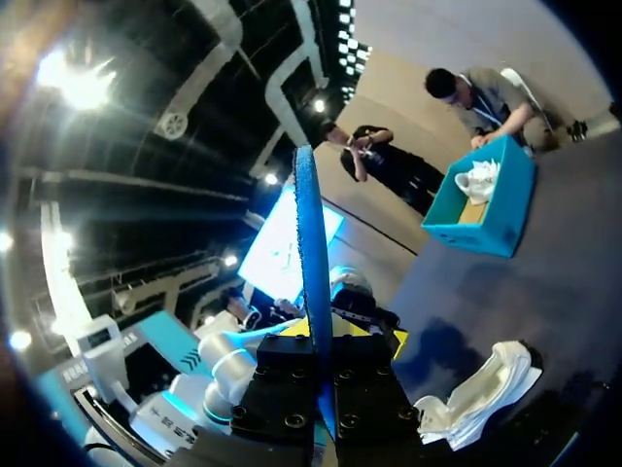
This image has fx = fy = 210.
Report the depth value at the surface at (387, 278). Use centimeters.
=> 200.8 cm
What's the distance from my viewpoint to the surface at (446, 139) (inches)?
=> 77.5 in
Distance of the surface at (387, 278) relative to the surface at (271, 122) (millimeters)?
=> 4302 mm
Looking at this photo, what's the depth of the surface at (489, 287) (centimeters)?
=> 37.9 cm
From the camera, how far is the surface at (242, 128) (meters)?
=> 3.635 m
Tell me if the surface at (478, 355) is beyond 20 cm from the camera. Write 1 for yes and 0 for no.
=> 1
